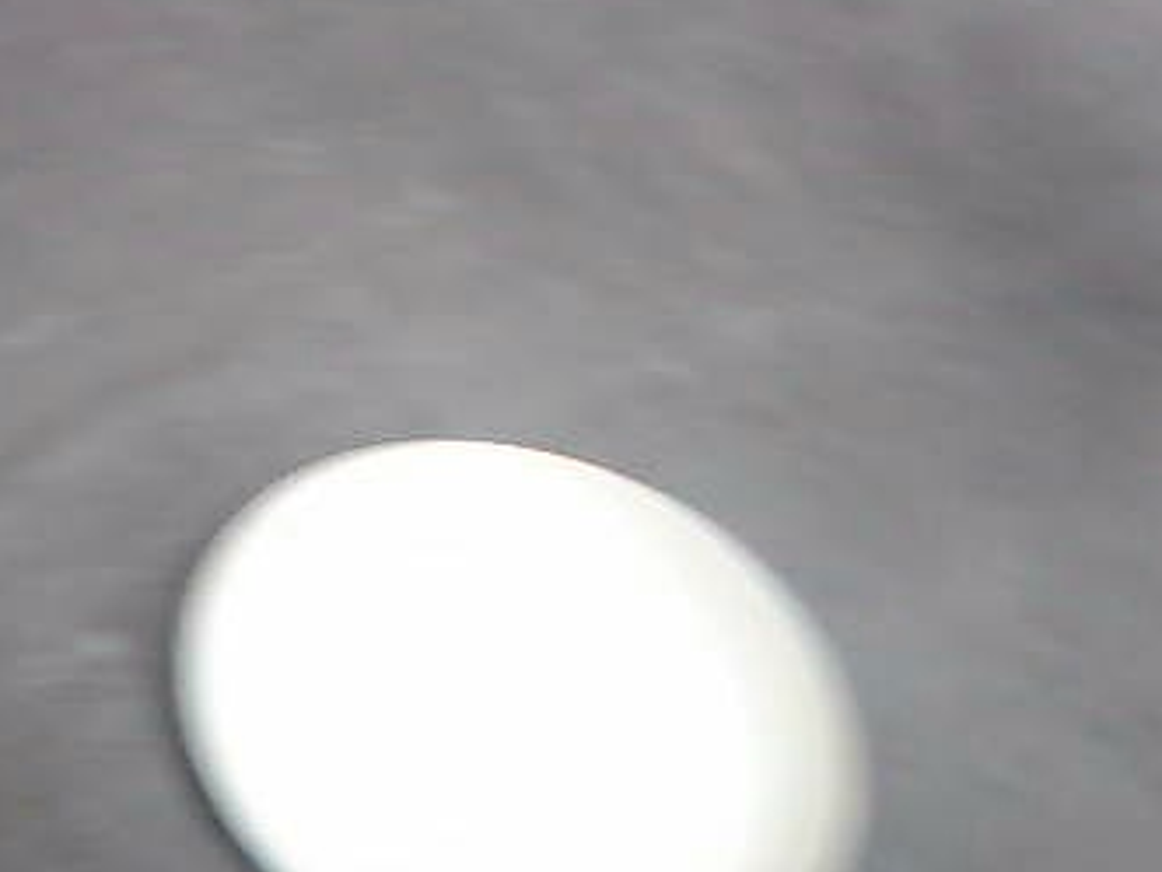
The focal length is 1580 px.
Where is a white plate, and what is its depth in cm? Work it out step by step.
Pixel: (519, 723)
Edges: (178, 611), (855, 850)
Size in pixels = √((855 - 178)² + (850 - 611)²) = 718 px
Real size ≈ 23.0 cm
Depth = focal length × real size / size in pixels = 1580 × 23.0 / 718 = 50.6 cm
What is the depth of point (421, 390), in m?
0.586
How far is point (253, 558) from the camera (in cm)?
52.2
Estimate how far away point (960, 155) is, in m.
0.694
